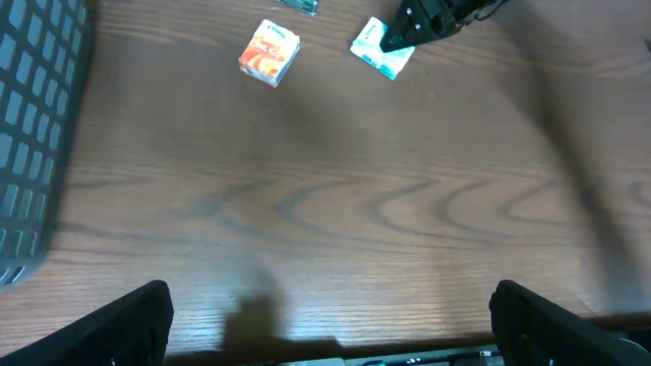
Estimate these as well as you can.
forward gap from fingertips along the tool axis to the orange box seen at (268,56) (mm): 371
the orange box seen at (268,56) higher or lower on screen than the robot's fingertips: higher
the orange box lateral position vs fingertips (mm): 75 left
